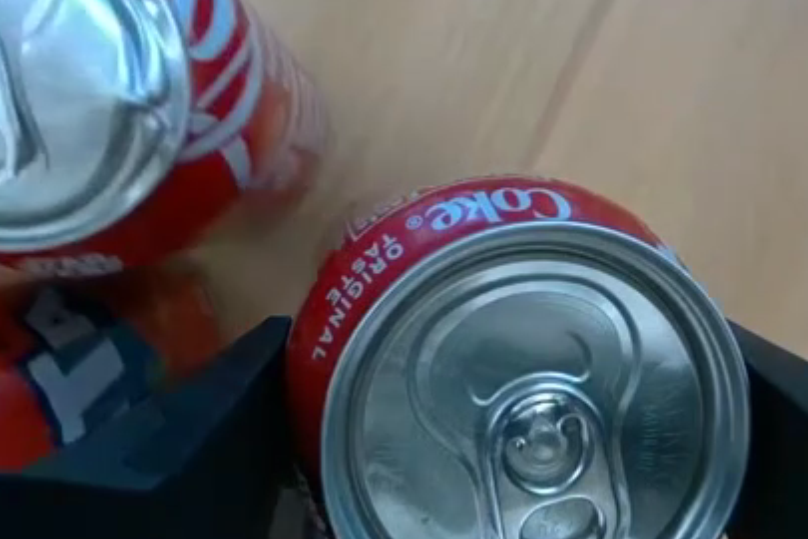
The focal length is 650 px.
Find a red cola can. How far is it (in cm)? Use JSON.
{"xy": [517, 374], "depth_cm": 8.0}
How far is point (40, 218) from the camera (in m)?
0.087
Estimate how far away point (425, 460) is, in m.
0.081
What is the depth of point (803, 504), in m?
0.066
